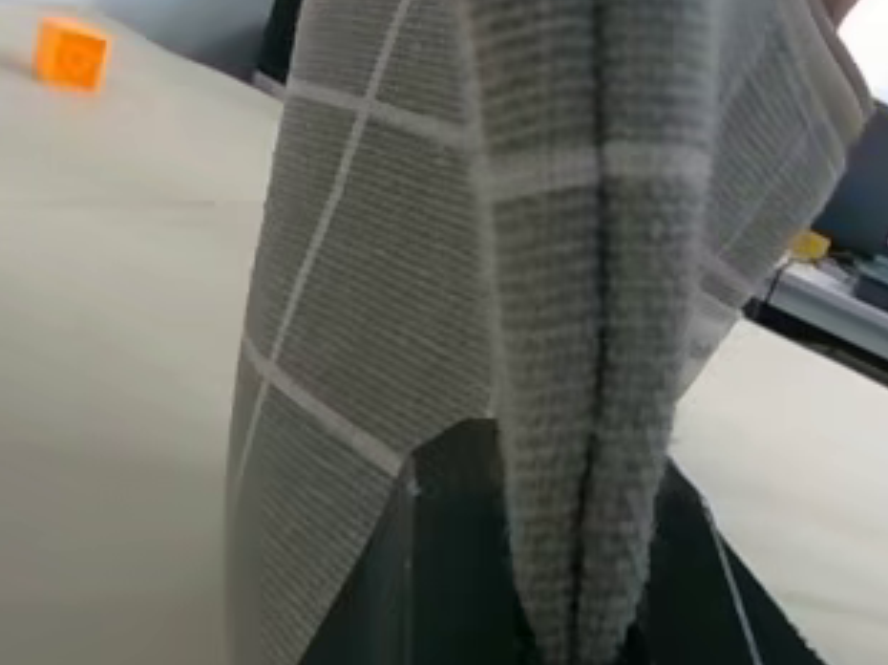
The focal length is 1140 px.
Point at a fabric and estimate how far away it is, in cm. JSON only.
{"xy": [568, 124], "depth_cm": 6.3}
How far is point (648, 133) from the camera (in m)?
0.062
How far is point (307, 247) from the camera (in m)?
0.148
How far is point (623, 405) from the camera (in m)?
0.063
